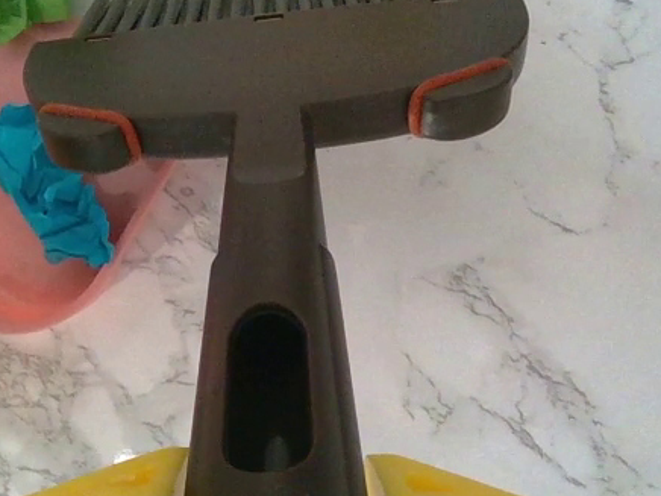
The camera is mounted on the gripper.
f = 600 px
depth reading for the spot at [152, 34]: 16.5 cm.
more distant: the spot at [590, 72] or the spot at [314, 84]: The spot at [590, 72].
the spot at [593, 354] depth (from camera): 21.8 cm.
